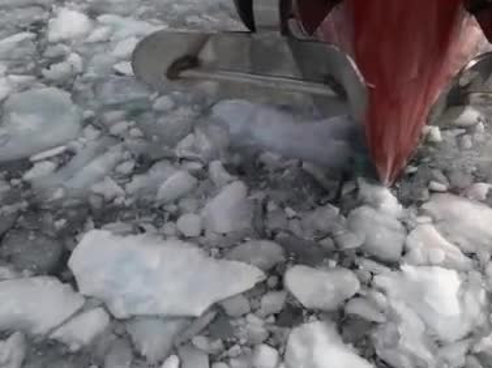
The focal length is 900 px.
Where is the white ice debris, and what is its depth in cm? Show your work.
Location: (154, 274)
Edges: (68, 264), (261, 279)
Span in the image = √((261 − 68)² + (279 − 264)²) = 194 px
Real span ≈ 62.0 cm
Depth = focal length × real span / span in the image = 900 × 62.0 / 194 = 287.6 cm
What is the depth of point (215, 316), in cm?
276.7
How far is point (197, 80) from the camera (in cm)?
319.2
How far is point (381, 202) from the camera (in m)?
3.159
